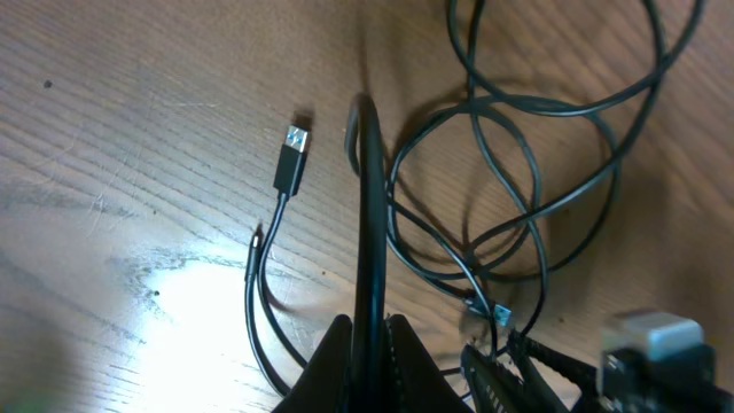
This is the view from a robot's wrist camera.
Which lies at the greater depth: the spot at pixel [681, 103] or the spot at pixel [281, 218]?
the spot at pixel [681, 103]
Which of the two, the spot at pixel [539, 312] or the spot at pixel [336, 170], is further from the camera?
the spot at pixel [539, 312]
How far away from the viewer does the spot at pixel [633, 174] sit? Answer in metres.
approximately 0.283 m
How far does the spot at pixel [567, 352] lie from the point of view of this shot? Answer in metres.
approximately 0.316 m
